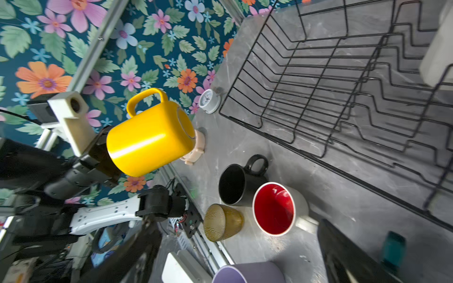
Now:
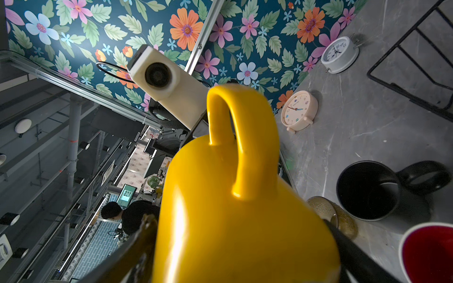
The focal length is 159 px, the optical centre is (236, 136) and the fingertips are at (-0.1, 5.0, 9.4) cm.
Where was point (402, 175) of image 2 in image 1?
[246, 167]
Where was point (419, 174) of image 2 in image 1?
[252, 163]
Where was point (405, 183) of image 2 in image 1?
[249, 171]
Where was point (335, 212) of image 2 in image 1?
[223, 210]
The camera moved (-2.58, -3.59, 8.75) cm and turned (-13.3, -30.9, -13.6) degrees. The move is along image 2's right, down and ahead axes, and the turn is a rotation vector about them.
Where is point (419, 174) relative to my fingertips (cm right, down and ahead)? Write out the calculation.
Same point in image 1: (252, 163)
Lens distortion: small
With the camera's turn undone = (252, 163) rotated by (13.3, 30.9, 13.6) degrees = (348, 143)
Shift in x = 348 - 419 = -71 px
Pixels from centre = 348 - 236 = 112 px
Depth = (focal length × move right - pixels from centre × move ahead) / shift = (159 × (-2.58) - 112 × 8.75) / (-71) = (-410.22 - 980) / (-71) = -1390.22 / (-71) = 19.6 cm
Right of the camera ≈ 22.5 cm
Down from the camera ≈ 4.5 cm
From the fingertips = (right, down, depth) - fingertips = (22.5, 4.5, 19.6) - (-0.1, 5.0, 9.4) = (22.6, -0.5, 10.2) cm
Between the fingers? no
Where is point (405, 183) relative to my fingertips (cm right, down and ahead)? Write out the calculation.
Same point in image 1: (249, 171)
Lens distortion: small
With the camera's turn undone = (249, 171) rotated by (13.3, 30.9, 13.6) degrees = (341, 150)
Shift in x = 341 - 405 = -64 px
Pixels from centre = 341 - 236 = 105 px
Depth = (focal length × move right - pixels from centre × move ahead) / shift = (159 × (-2.58) - 105 × 8.75) / (-64) = (-410.22 - 918.75) / (-64) = -1328.97 / (-64) = 20.8 cm
Right of the camera ≈ 22.1 cm
Down from the camera ≈ 5.8 cm
From the fingertips = (right, down, depth) - fingertips = (22.1, 5.8, 20.8) - (-0.1, 5.0, 9.4) = (22.2, 0.8, 11.4) cm
Between the fingers? no
